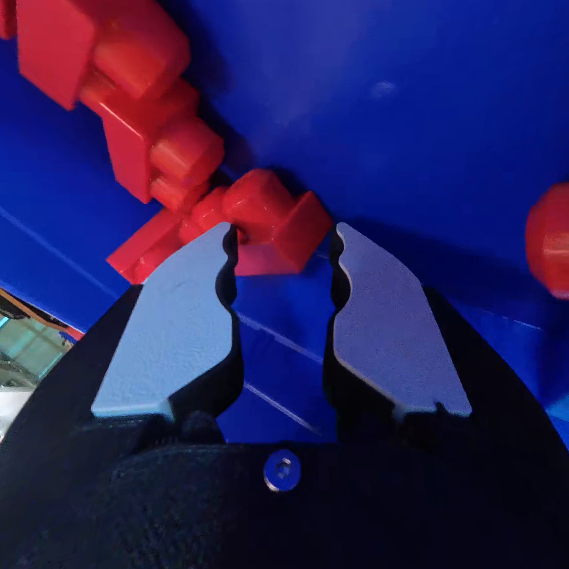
From where the picture was taken, the spot at pixel column 50, row 409 is about 0.065 metres away.
Going straight from the spot at pixel column 288, row 170 to the spot at pixel column 86, row 197 covers 0.092 metres.
In camera coordinates, the blue bin at column 441, row 31 has a depth of 0.064 metres.
From the lens, the spot at pixel column 151, row 236 is about 0.149 metres away.
From the viewpoint of this photo, the red block at column 274, row 239 is 0.123 metres away.
